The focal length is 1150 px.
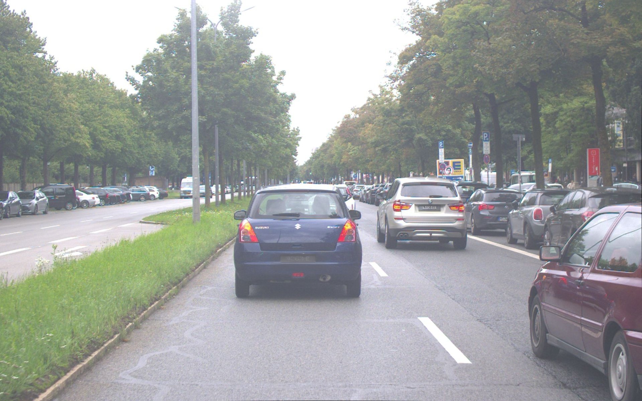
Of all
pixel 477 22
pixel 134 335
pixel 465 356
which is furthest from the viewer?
pixel 477 22

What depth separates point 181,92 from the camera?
5119 centimetres

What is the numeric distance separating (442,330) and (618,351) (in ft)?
14.2

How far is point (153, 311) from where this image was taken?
1247 cm

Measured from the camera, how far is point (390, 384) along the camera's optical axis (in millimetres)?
8714

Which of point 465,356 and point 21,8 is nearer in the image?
point 465,356

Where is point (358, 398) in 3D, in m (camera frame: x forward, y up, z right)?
(8.18, -1.43, 0.28)

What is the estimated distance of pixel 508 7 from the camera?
120 ft

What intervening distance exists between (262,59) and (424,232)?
28.0 m

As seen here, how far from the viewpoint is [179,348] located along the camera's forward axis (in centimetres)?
1054

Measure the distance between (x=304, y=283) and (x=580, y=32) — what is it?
17928mm

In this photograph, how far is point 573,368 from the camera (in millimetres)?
9274

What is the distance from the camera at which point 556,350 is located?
9545 millimetres

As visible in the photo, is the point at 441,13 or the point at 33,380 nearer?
the point at 33,380

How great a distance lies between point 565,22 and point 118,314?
21095mm

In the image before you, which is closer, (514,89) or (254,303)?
(254,303)

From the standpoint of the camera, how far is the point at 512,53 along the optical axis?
1265 inches

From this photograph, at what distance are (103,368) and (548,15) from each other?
24.3 metres

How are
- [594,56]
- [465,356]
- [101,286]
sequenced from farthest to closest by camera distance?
[594,56] > [101,286] > [465,356]

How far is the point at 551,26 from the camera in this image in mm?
31726

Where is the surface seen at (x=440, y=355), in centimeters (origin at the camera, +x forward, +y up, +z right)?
(1019, -141, 108)

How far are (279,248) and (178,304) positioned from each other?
4.81ft

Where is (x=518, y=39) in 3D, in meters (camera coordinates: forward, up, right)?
(31.57, 4.31, 5.49)
